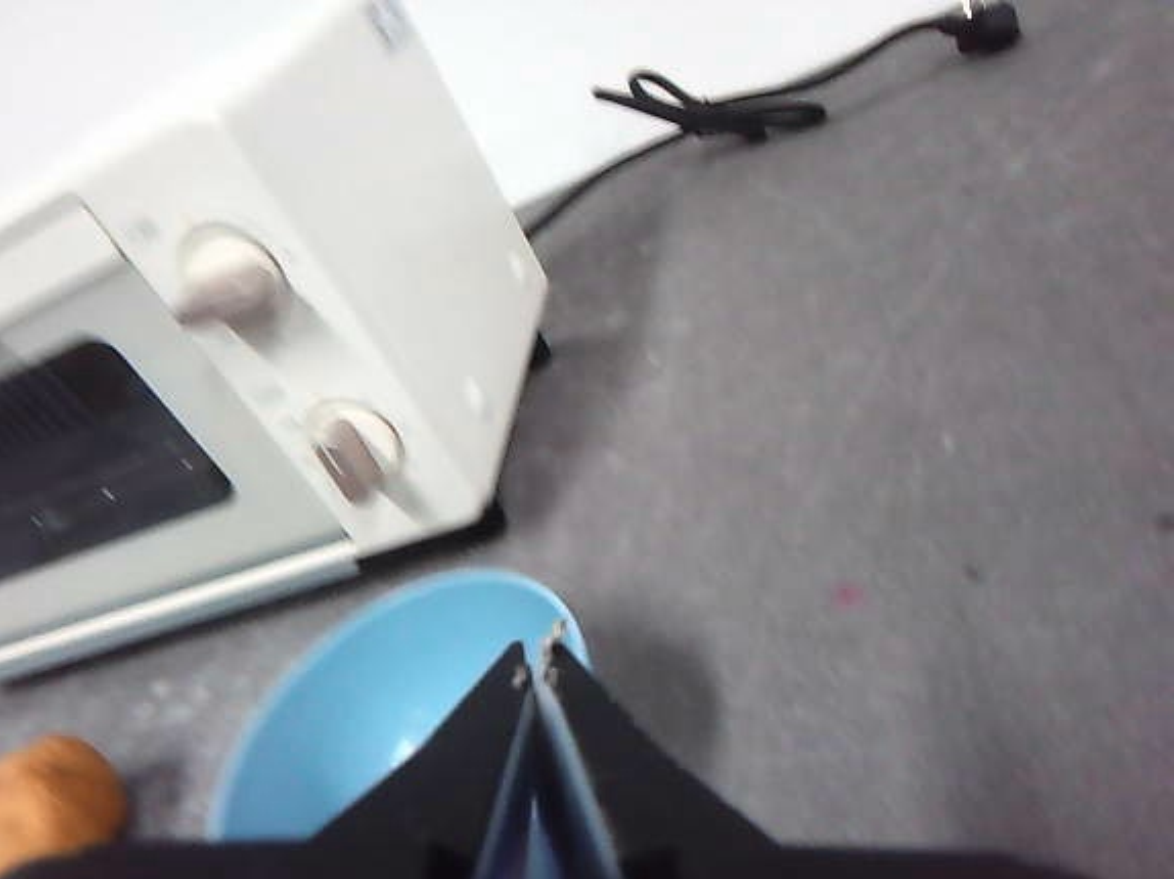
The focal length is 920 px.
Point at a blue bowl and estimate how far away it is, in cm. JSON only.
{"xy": [381, 683], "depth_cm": 31.9}
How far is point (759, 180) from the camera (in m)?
0.582
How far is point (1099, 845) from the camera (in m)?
0.209
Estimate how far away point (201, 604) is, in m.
0.440
